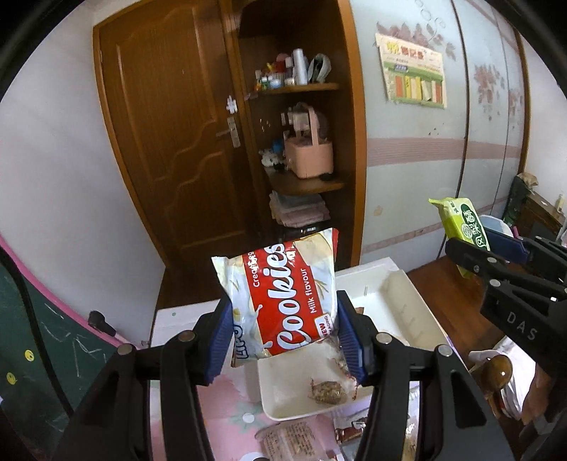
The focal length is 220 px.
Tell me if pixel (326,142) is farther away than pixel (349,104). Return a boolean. true
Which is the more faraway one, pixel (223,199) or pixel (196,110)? pixel (223,199)
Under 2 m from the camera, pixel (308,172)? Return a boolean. true
